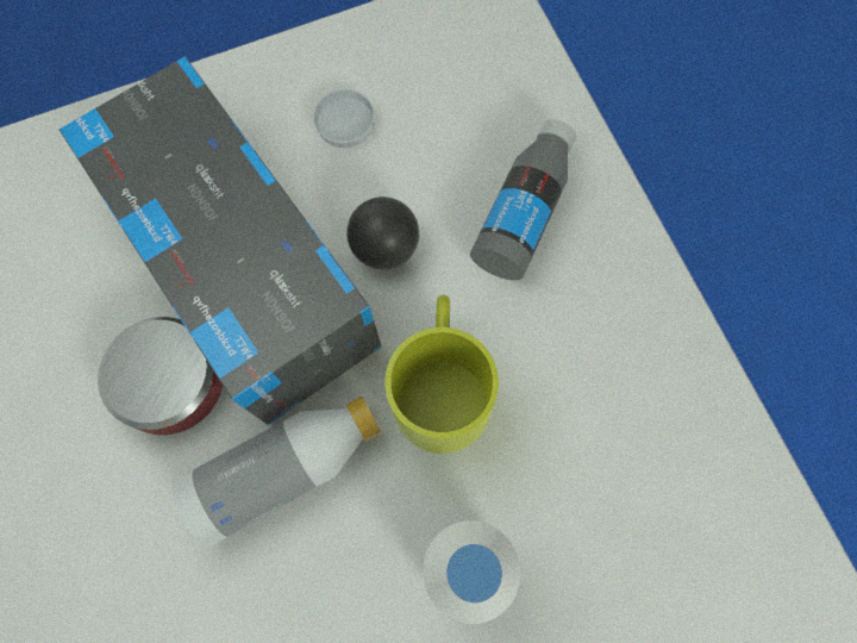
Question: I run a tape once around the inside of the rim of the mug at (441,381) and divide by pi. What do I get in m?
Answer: 0.067

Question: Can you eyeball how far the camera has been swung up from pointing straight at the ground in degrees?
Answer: 18

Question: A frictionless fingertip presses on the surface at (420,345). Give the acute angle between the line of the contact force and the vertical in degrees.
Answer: 90

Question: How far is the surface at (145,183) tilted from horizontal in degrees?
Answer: 0

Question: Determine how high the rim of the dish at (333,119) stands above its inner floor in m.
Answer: 0.009

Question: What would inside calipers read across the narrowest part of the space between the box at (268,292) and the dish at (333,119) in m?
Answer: 0.063

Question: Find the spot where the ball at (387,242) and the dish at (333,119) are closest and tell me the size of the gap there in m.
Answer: 0.071

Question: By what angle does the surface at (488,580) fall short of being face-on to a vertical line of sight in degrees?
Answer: 0

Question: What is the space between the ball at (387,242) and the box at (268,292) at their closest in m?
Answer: 0.022

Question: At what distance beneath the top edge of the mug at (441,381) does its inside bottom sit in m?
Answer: 0.077

